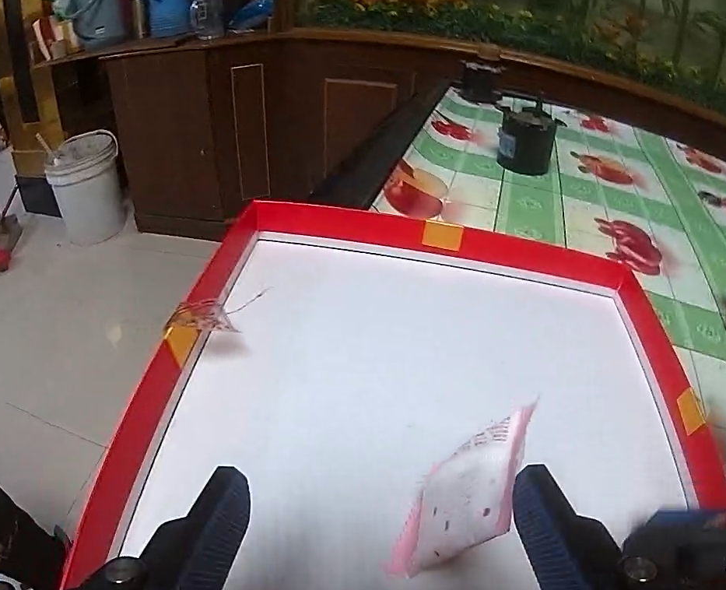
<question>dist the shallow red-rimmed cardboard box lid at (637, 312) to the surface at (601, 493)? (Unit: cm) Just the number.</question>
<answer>13.6</answer>
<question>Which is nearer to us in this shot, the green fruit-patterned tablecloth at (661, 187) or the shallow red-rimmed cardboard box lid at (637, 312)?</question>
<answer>shallow red-rimmed cardboard box lid</answer>
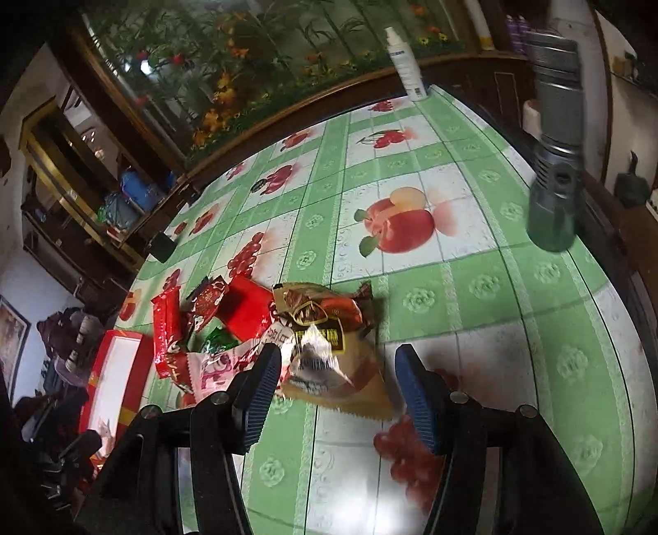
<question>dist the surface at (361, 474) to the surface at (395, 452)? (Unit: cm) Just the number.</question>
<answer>2.5</answer>
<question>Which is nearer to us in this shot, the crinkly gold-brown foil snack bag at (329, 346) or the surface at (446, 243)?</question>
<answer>crinkly gold-brown foil snack bag at (329, 346)</answer>
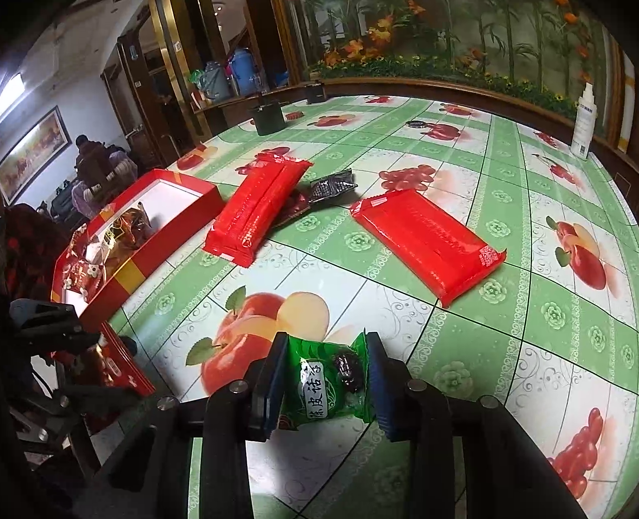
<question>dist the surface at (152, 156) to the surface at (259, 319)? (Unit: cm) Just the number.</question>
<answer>414.3</answer>
